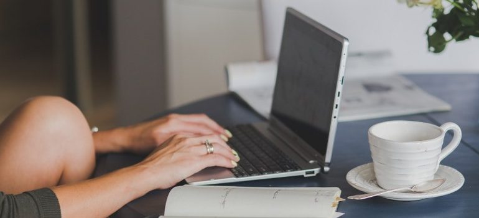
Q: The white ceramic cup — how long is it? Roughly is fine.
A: about 0.1 m
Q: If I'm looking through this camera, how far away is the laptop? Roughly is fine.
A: about 1.7 m
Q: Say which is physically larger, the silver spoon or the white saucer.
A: the white saucer
